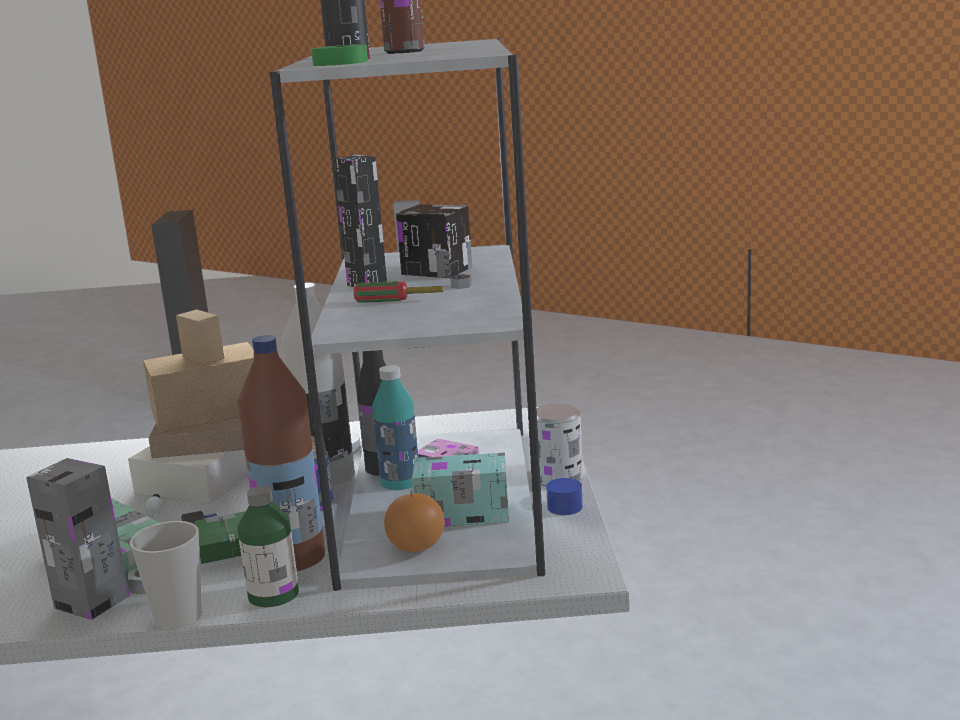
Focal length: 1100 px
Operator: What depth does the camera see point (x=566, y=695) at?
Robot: 7.4ft
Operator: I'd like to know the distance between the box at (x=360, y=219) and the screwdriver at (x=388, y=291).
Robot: 0.4ft
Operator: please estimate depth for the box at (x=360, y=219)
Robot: 4.9ft
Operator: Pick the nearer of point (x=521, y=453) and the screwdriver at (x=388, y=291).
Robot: the screwdriver at (x=388, y=291)
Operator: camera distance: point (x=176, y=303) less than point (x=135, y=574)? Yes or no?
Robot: no
